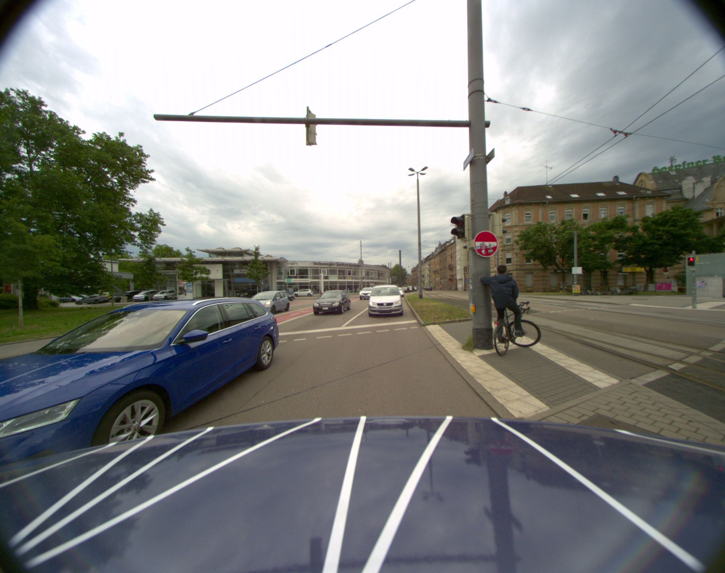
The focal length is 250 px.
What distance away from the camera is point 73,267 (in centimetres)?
2088

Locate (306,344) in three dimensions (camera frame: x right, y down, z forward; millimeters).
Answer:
(-1729, 1674, 7692)

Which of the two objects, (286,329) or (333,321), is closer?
(286,329)

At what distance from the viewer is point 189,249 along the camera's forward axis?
20216mm

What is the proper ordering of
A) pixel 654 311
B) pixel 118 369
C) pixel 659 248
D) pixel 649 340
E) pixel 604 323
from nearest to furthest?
pixel 118 369
pixel 649 340
pixel 604 323
pixel 654 311
pixel 659 248

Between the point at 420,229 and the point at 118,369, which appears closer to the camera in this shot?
the point at 118,369

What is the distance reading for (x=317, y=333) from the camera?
9.53m

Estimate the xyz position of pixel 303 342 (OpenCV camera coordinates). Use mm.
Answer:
(-1906, 1666, 8054)

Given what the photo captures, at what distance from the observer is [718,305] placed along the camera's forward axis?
16645mm

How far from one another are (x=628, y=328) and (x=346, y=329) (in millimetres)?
9940

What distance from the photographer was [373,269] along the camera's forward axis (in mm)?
68690

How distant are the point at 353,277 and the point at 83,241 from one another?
4292cm

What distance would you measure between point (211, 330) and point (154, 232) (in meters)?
29.3

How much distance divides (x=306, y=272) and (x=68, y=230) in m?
34.7

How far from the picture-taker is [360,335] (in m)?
8.78

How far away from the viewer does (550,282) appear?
142 feet

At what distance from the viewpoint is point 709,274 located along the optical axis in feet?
79.6

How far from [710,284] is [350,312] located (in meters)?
33.7

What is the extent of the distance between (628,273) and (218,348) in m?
59.6

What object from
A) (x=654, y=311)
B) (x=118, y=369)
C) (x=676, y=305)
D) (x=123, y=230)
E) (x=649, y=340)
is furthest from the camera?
(x=123, y=230)

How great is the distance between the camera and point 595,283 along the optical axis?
42.5m

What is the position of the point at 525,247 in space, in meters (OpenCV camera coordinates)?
(24.08, -6.30, 38.03)

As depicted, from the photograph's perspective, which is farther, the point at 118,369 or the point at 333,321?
the point at 333,321
